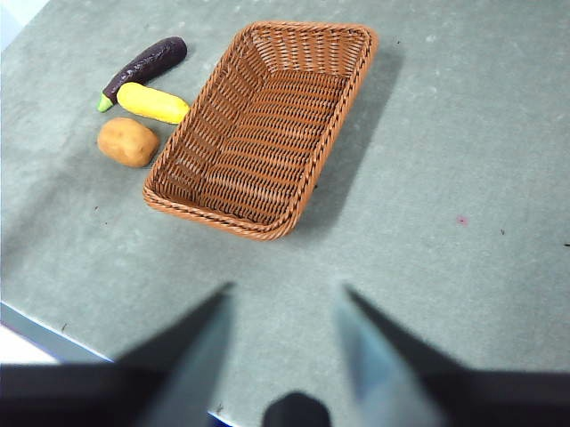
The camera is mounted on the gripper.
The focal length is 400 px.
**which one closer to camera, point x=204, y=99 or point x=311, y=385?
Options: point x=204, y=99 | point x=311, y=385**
point x=311, y=385

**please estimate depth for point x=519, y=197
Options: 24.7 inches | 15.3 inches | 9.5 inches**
15.3 inches

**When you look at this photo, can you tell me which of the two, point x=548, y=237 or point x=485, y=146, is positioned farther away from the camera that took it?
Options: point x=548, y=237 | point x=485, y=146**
point x=485, y=146

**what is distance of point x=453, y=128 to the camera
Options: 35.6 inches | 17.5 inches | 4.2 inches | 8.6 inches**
17.5 inches

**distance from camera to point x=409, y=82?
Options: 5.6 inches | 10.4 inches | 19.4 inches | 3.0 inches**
19.4 inches

